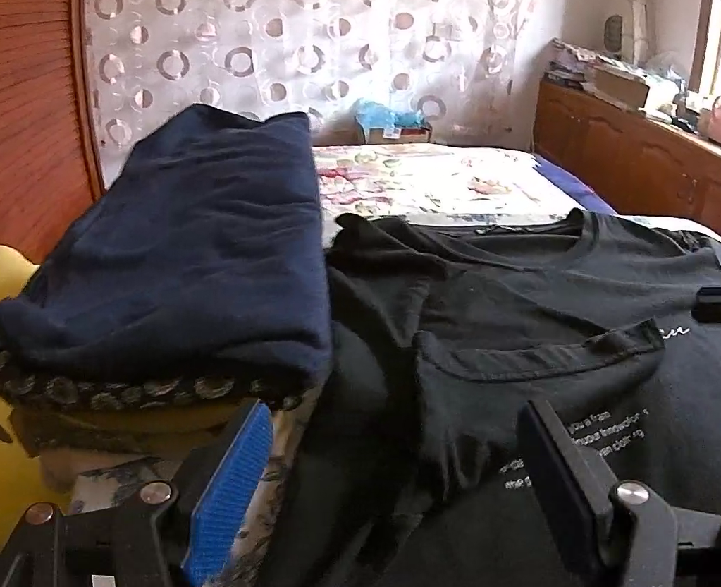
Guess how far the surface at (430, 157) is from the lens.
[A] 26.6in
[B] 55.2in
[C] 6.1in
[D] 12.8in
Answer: B
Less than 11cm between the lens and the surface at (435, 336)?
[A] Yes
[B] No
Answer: B
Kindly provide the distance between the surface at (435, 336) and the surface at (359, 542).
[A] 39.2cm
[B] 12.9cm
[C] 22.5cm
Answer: B
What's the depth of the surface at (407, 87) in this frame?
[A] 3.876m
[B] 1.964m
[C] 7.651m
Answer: B
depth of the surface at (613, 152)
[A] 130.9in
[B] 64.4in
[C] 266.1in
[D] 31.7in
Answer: B
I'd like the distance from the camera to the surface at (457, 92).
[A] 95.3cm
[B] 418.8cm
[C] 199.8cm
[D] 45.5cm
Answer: C
